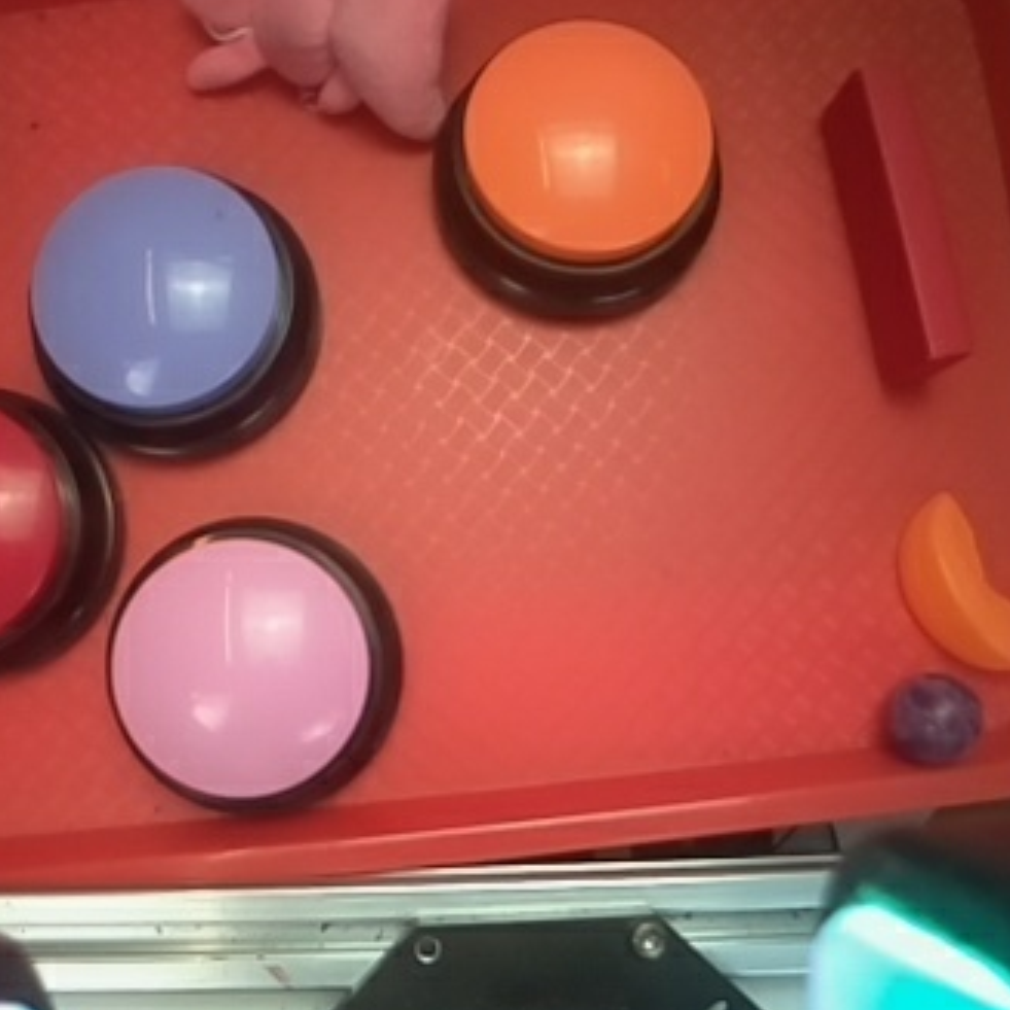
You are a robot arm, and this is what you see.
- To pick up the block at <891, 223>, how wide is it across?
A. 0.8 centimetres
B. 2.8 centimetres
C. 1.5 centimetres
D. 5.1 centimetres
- B
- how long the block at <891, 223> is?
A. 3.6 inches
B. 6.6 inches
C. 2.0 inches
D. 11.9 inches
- A
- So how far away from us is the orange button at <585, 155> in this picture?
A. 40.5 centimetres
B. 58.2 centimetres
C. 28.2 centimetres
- C
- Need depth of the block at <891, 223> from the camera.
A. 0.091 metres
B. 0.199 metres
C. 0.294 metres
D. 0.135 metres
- C
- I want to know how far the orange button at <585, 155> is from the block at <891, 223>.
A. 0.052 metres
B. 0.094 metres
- B
